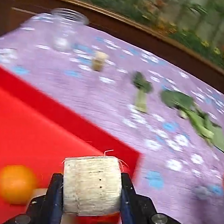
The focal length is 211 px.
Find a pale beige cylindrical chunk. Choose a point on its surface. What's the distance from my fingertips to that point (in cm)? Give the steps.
Where the fingertips would meet: at (90, 179), depth: about 13.1 cm
Pale beige cylindrical chunk: at (92, 185), depth: about 10.5 cm
Ahead = object depth - fingertip depth = 10.5 - 13.1 = -2.6 cm
Right of the fingertips: about 0.1 cm
Down from the fingertips: about -0.4 cm
Straight-line distance = sqrt(ahead^2 + right^2 + down^2) = sqrt((-2.6)^2 + 0.1^2 + (-0.4)^2) = 2.6 cm
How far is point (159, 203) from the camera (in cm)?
23.9
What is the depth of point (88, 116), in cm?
31.3
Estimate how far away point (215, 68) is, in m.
1.264
